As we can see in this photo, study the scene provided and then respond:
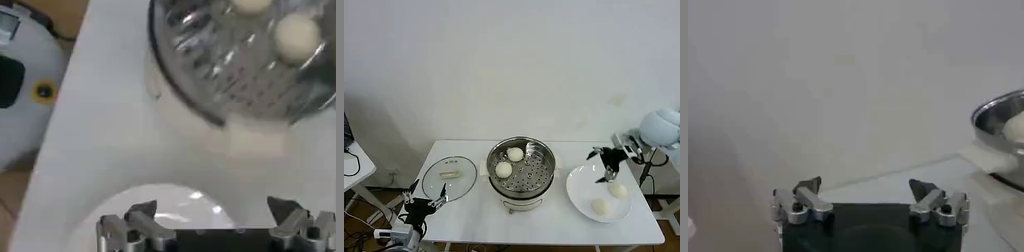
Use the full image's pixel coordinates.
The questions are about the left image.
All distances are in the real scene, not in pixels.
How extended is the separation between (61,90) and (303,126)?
1.594ft

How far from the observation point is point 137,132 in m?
0.498

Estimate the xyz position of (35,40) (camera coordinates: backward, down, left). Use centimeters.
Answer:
(-101.1, -29.6, 45.6)

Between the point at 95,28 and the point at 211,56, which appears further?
the point at 95,28

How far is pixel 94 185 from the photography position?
1.521 ft

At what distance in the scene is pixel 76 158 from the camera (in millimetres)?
470

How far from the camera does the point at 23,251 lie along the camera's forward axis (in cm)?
42.3

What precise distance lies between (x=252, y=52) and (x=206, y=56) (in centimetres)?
7.7

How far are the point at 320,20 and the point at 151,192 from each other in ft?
1.275

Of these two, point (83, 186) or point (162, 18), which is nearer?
point (162, 18)

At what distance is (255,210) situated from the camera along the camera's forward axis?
500 mm

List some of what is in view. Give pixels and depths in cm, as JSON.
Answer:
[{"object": "steamer", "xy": [207, 59], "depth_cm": 39.0}, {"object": "plate", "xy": [176, 202], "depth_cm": 46.1}]

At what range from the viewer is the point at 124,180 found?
47.4 cm

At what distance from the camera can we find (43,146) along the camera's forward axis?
466mm

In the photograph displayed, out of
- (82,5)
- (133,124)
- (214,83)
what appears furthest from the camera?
(82,5)

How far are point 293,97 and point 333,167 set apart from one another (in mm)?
262

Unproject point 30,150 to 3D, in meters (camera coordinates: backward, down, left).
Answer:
(-0.972, 0.085, 0.460)

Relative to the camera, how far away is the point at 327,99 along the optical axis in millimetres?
340
